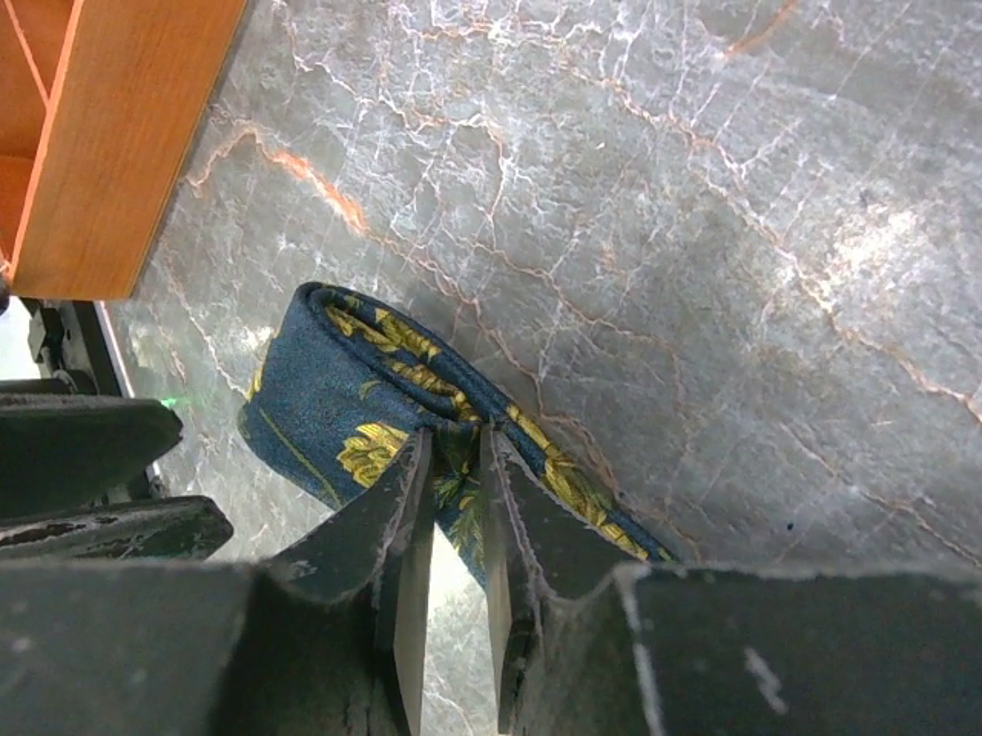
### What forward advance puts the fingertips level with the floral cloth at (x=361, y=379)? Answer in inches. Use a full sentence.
The approach depth from the fingertips to the floral cloth at (x=361, y=379) is about 0.4 in.

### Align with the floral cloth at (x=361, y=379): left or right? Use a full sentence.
In this image, the floral cloth at (x=361, y=379) sits on the gripper's left.

